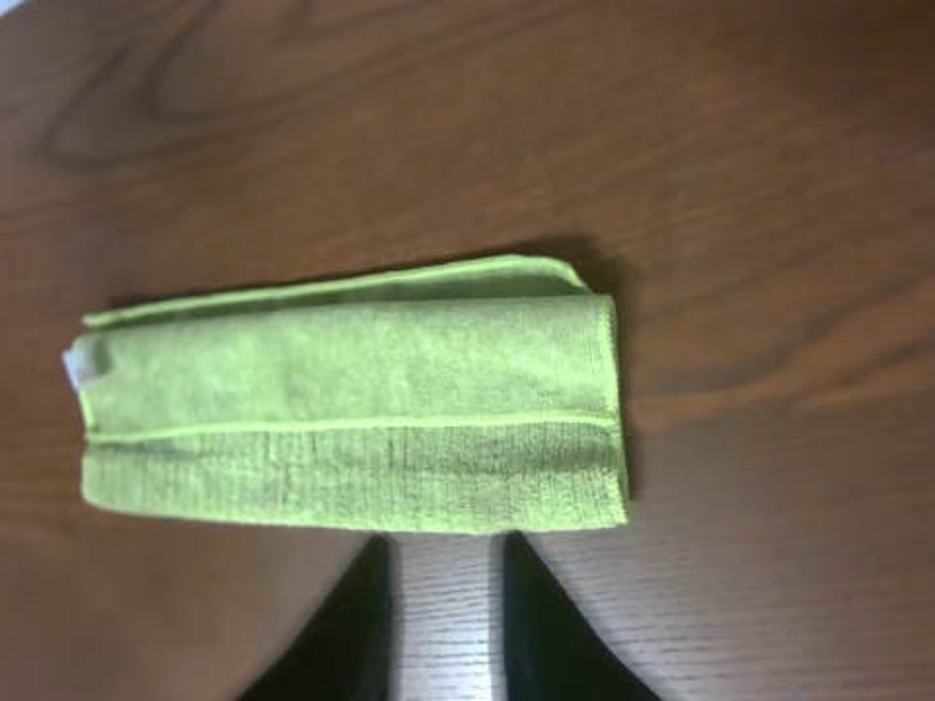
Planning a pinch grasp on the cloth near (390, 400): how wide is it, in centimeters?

around 12.4 cm

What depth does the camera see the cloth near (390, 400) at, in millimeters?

around 301 mm

